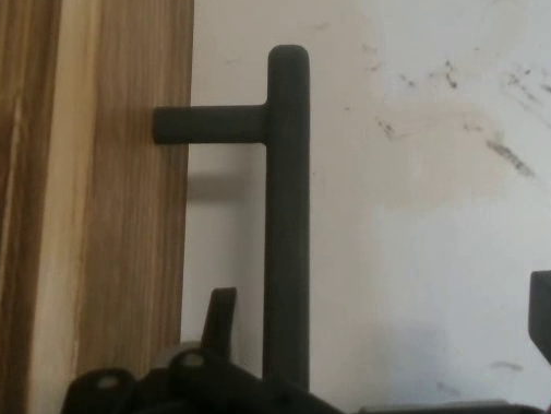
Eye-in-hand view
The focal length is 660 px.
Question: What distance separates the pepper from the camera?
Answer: I can't spot any pepper.

Question: Locate a black handle with one point.
Answer: x=287, y=211

